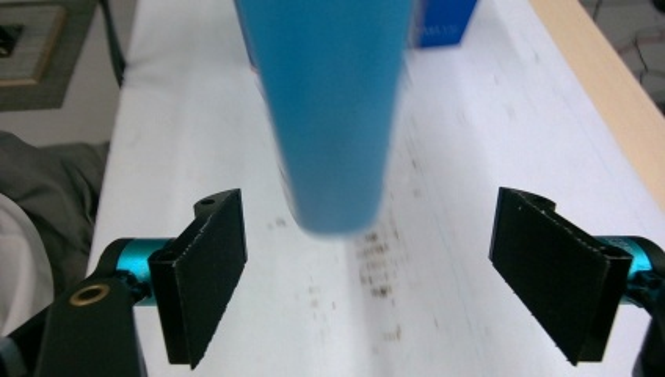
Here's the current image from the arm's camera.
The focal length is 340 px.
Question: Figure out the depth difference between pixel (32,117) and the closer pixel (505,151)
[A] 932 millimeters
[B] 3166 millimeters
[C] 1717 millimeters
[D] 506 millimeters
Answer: A

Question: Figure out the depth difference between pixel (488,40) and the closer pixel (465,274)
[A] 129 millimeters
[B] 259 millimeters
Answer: A

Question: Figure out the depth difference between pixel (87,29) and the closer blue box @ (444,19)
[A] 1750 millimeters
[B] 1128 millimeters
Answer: B

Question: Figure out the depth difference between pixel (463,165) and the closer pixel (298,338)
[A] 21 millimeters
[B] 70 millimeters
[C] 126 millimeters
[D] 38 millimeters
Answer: B

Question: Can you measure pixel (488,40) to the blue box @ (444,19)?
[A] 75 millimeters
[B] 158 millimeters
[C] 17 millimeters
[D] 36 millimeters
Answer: A

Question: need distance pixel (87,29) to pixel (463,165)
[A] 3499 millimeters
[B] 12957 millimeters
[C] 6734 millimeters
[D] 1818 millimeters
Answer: D

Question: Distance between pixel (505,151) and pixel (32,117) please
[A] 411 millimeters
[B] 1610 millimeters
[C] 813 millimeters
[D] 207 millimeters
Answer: B

